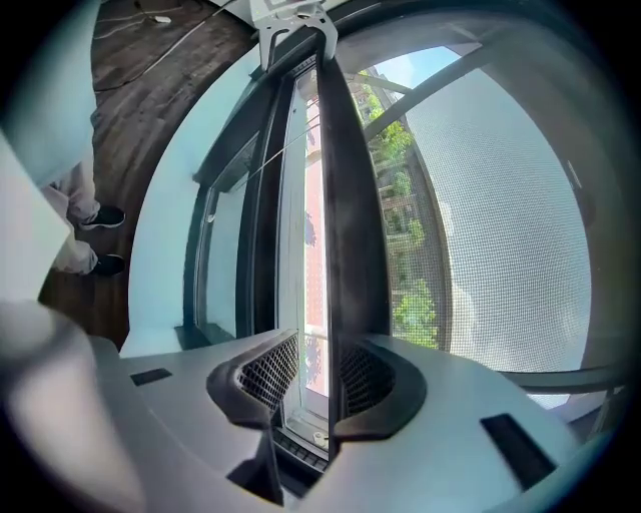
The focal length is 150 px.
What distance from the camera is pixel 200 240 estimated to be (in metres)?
0.746

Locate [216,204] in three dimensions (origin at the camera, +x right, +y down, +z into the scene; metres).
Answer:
(-0.639, -0.309, 0.829)

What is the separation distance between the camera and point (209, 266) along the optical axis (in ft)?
2.469

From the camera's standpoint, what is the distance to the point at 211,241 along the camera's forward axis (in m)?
0.783

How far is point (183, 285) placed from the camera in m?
0.659

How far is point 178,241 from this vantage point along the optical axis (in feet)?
2.180

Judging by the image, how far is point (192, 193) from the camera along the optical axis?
0.731 meters

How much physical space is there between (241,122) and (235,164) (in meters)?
0.240

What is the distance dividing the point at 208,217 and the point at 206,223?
0.131 feet

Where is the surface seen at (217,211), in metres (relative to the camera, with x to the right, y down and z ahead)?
(-0.616, -0.258, 0.817)

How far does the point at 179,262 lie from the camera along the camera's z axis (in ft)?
2.162

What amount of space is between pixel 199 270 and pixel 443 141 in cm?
116.2

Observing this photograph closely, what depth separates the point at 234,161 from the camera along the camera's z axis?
623 mm

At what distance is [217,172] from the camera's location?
0.692 m

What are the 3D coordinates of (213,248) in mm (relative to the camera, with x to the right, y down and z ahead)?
(-587, -27, 757)
